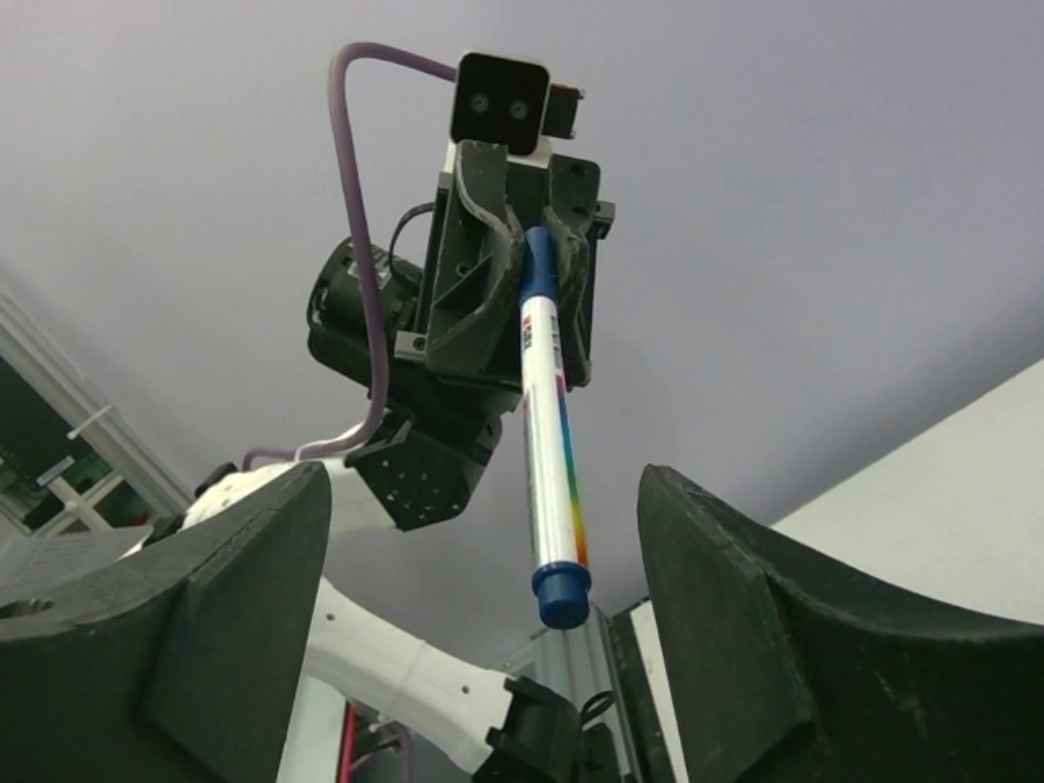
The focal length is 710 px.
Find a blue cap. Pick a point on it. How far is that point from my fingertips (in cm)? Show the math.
Where the fingertips would meet: pixel (482, 477), depth: about 14.9 cm
Blue cap: pixel (561, 578), depth: about 12.3 cm
Ahead = object depth - fingertip depth = 12.3 - 14.9 = -2.6 cm
Right of the fingertips: about 1.4 cm
Down from the fingertips: about 1.4 cm
Distance = sqrt(ahead^2 + right^2 + down^2) = sqrt((-2.6)^2 + 1.4^2 + 1.4^2) = 3.3 cm
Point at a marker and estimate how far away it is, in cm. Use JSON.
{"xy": [552, 488], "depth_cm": 14.1}
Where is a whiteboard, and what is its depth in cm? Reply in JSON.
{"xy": [898, 212], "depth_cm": 72.1}
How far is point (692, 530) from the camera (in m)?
0.107
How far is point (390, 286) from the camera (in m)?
0.366
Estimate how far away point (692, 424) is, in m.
0.795
